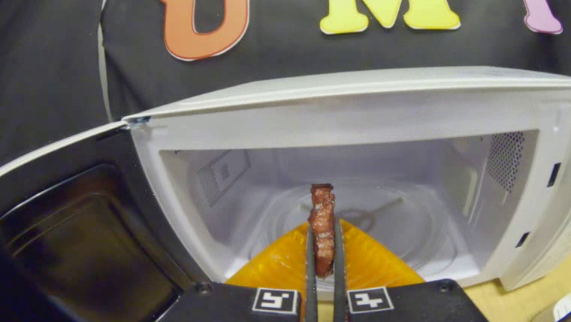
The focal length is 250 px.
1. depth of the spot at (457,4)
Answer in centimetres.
Around 34.3 cm.
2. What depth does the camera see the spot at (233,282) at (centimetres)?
Around 8.9 cm.
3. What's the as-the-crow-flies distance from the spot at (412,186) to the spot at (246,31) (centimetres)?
Somewhere around 50.7 cm.
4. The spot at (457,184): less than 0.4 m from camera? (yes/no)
Yes
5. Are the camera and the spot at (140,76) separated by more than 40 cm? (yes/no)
Yes
